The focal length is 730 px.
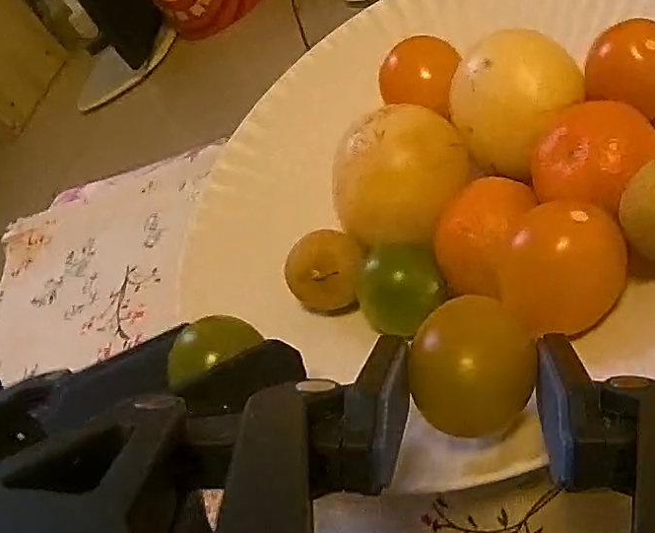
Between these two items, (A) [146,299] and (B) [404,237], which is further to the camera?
(A) [146,299]

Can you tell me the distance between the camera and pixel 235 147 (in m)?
0.286

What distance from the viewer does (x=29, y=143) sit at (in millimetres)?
1582

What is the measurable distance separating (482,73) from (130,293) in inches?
8.03

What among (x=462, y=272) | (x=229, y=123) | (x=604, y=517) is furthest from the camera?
(x=229, y=123)

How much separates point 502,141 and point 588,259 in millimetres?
59

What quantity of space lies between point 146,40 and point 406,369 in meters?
1.335

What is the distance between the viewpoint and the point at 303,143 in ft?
0.928

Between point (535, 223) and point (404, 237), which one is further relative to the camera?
point (404, 237)

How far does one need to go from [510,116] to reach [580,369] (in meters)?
0.114

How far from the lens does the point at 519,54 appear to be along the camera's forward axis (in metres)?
0.208

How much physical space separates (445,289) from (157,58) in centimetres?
126.8

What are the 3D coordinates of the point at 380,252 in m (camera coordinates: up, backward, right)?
(0.004, -0.217, 0.016)

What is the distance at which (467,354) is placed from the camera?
134mm

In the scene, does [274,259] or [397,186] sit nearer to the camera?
[397,186]

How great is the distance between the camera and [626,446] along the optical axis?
0.092 m

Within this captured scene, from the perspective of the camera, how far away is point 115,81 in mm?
1418

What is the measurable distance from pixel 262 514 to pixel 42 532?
0.022 meters

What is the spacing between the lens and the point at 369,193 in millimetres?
223

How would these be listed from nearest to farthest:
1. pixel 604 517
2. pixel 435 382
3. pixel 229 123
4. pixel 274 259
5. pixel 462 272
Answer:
1. pixel 435 382
2. pixel 604 517
3. pixel 462 272
4. pixel 274 259
5. pixel 229 123

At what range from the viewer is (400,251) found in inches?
8.39

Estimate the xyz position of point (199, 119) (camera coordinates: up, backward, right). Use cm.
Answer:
(22.5, -113.1, -20.6)

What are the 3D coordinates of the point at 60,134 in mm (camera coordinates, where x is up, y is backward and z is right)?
(264, -1483, -580)
